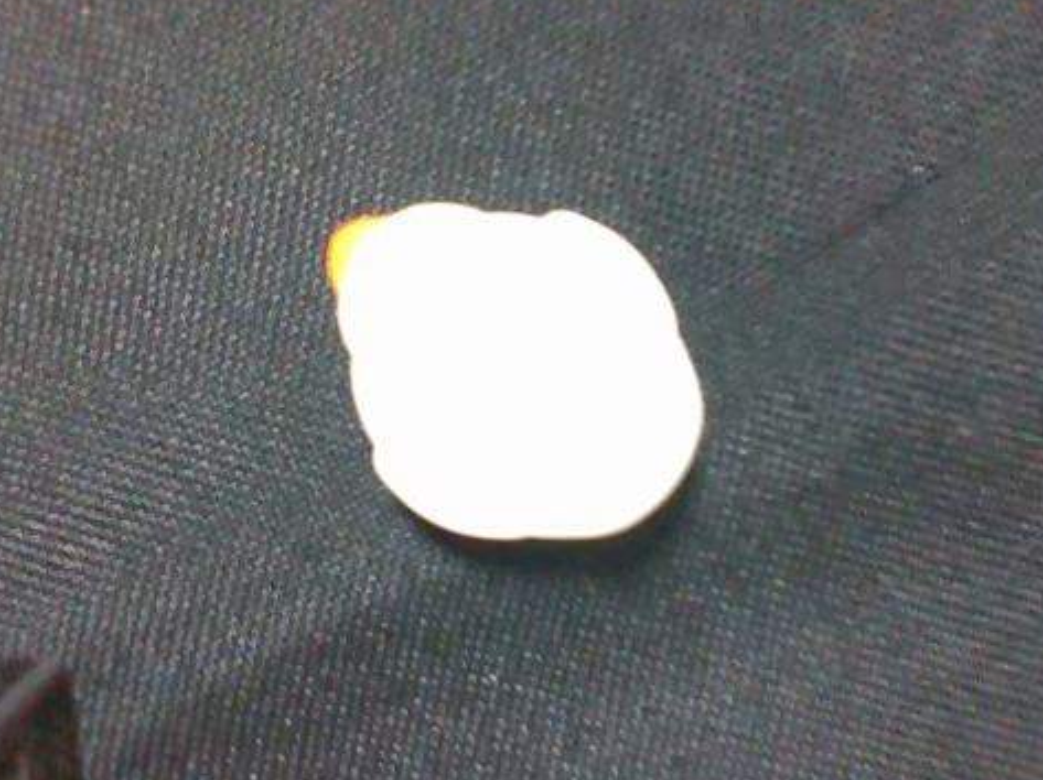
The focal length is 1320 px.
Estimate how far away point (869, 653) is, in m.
0.198
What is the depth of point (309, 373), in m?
0.198
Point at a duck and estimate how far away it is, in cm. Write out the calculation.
Pixel: (528, 384)
Opposite edges: (490, 209), (556, 540)
Apparent size = √((556 − 490)² + (540 − 209)²) = 338 px
Physical size ≈ 4.5 cm
Depth = focal length × physical size ÷ apparent size = 1320 × 4.5 ÷ 338 = 17.6 cm
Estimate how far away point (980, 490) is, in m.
0.196
